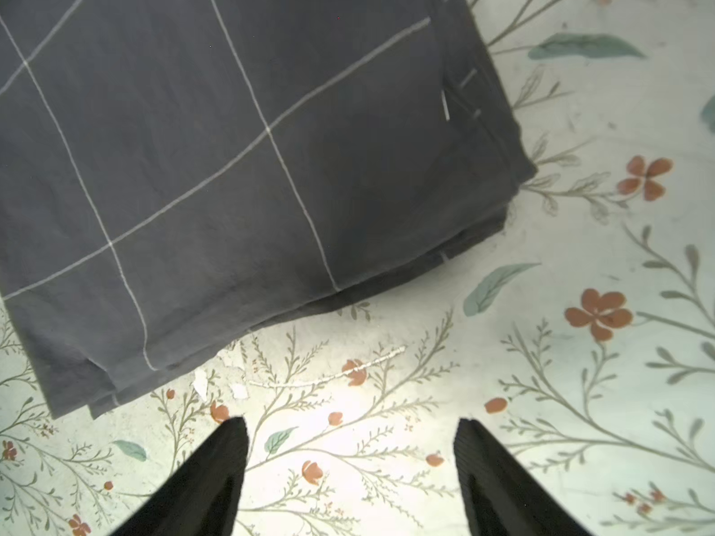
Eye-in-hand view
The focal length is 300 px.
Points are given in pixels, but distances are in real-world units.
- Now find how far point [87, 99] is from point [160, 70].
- 4.0 cm
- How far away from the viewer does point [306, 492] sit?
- 15.6 cm
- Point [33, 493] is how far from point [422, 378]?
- 29.0 cm
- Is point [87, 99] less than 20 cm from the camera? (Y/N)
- Y
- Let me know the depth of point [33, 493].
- 21.4 cm
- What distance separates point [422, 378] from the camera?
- 13.3 cm
